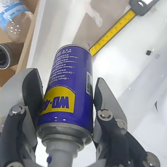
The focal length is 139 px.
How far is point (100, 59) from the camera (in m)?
0.279
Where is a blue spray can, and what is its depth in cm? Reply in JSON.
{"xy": [70, 91], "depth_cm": 11.2}
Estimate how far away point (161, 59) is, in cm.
24.1
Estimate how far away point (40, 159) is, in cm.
45.9
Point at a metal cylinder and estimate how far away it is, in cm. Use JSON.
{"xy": [1, 56], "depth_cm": 29.2}
